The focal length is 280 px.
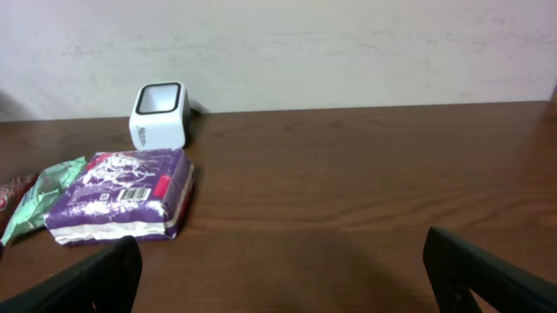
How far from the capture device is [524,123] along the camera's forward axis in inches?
19.98

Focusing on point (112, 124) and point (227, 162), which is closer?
point (227, 162)

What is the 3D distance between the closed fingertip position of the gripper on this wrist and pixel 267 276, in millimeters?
194

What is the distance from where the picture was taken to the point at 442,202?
34.4 cm

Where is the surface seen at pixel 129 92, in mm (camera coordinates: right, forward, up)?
(-315, 604, 135)

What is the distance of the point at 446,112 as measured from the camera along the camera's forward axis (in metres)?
0.562

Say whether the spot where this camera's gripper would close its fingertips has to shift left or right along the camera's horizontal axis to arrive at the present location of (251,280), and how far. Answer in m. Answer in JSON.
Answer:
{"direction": "left", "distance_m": 0.023}

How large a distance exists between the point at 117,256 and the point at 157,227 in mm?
235

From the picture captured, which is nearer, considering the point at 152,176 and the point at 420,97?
the point at 152,176

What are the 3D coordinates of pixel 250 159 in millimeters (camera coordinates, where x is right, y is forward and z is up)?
(-41, 451, -7)

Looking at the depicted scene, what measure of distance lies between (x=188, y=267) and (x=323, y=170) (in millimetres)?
223

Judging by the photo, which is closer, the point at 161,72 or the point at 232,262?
the point at 232,262

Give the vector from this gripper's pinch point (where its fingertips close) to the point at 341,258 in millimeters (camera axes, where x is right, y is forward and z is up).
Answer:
(66, 188, -69)

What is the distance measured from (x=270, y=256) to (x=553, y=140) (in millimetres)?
500

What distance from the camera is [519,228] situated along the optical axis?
30.3 centimetres

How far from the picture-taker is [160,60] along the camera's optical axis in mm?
566

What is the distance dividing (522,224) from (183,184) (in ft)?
1.281

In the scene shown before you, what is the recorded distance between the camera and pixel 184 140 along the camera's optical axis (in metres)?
0.481

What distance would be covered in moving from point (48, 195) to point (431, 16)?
659 millimetres

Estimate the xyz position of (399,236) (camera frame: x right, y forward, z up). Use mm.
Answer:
(132, 301, -88)

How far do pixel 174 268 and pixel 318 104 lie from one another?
1.452 feet

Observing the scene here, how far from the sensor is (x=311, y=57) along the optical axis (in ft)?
1.836

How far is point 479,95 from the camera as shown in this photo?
0.595 metres

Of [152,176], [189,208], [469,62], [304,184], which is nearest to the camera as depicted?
[152,176]

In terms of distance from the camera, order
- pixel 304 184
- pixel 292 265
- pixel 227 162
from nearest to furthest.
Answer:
pixel 292 265 < pixel 304 184 < pixel 227 162

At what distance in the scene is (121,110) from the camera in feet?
2.056

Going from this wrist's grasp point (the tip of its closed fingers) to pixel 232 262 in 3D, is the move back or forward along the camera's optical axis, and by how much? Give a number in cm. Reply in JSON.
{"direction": "forward", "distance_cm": 19.2}
